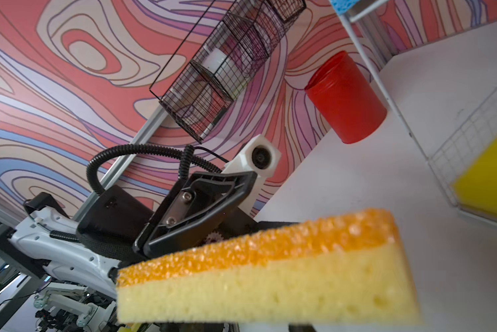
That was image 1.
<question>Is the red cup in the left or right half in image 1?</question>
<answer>Right</answer>
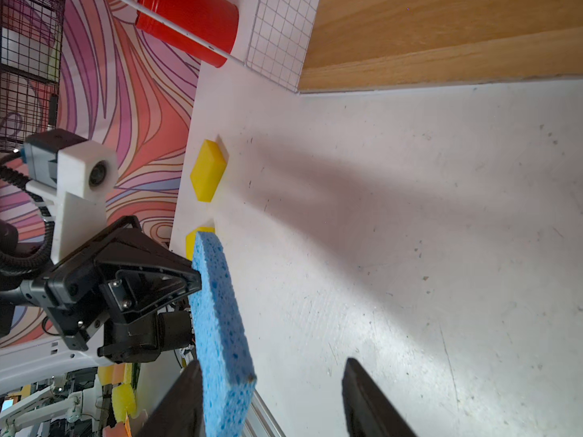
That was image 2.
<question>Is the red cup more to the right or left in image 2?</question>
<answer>Left</answer>
